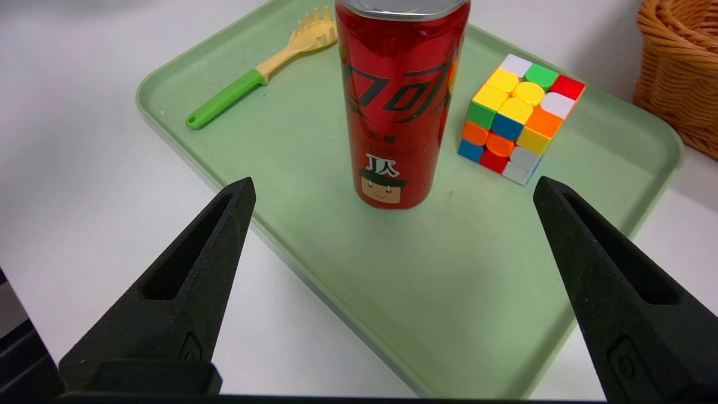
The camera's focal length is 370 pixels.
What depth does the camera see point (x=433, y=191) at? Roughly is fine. Looks like 27 centimeters.
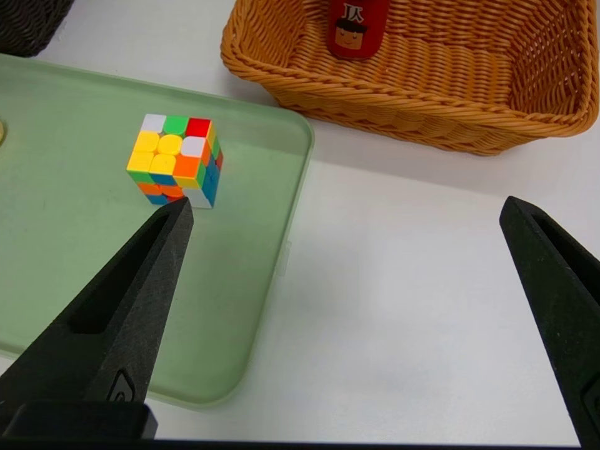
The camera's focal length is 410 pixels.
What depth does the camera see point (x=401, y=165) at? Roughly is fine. Looks like 38 centimeters.
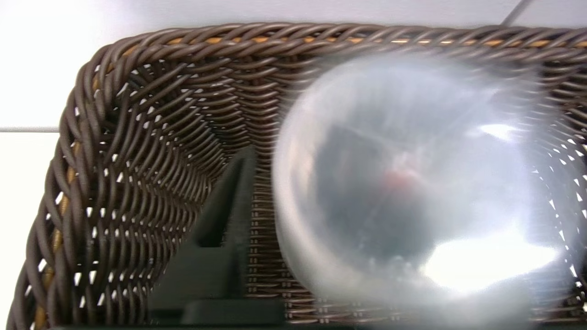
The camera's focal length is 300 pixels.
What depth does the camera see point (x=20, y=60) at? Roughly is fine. Looks like 16 centimeters.
